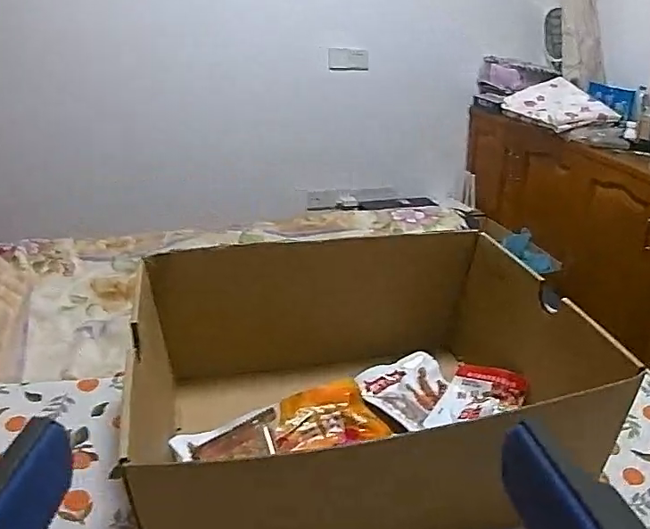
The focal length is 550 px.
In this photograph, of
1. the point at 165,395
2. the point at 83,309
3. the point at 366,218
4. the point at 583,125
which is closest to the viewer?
the point at 165,395

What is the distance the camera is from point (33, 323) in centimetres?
101.4

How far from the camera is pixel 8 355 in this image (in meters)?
0.849

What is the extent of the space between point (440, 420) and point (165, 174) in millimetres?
1922

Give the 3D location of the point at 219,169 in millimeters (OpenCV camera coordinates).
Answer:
(-425, -389, 2183)

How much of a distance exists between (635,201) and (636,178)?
0.069 meters

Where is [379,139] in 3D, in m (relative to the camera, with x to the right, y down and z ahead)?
(0.240, -0.542, 2.342)

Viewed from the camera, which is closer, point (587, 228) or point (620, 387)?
point (620, 387)

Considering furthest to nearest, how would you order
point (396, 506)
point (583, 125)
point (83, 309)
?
point (583, 125) → point (83, 309) → point (396, 506)

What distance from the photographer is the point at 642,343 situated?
60.62 inches

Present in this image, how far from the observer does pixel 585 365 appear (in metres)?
0.354

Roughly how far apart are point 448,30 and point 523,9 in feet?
1.423

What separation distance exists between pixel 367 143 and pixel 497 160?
0.569m

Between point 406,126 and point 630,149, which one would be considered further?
point 406,126

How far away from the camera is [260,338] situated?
483 millimetres

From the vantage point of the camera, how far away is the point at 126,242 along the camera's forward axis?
143.6 centimetres

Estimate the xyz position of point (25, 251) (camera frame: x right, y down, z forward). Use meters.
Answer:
(-0.751, -0.035, 1.236)

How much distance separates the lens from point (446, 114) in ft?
7.805

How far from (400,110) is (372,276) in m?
1.967

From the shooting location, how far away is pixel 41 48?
1.759 meters

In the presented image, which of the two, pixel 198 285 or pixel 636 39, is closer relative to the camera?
pixel 198 285

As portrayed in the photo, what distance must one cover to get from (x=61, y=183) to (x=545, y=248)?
1.925 meters

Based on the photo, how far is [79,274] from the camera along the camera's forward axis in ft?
4.090
